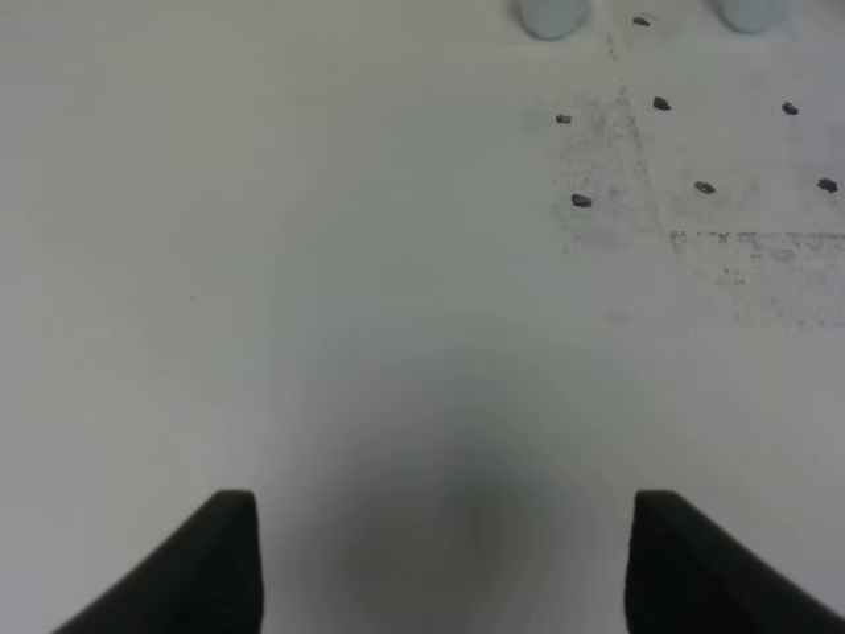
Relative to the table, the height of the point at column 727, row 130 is 0 cm.
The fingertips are 22 cm off the table.
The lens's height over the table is 34 cm.
